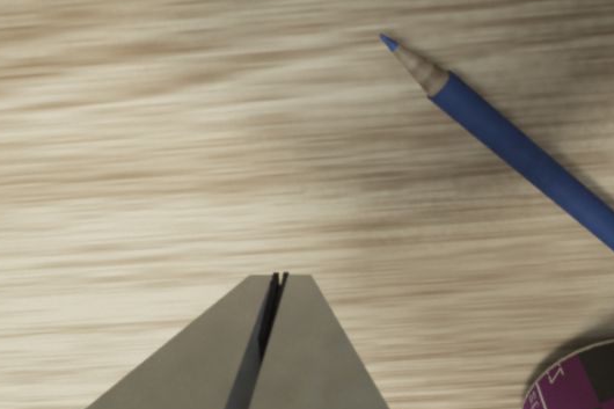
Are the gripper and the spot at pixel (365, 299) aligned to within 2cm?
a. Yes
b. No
b.
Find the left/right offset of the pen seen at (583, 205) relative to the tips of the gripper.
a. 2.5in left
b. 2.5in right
b.
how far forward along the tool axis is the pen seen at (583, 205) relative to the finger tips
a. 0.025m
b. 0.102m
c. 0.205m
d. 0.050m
a.
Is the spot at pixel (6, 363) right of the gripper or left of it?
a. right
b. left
b.
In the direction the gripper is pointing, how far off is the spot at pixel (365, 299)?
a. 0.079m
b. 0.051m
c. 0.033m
c.
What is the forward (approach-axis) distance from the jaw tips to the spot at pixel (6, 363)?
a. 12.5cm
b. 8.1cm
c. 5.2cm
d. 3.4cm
d.
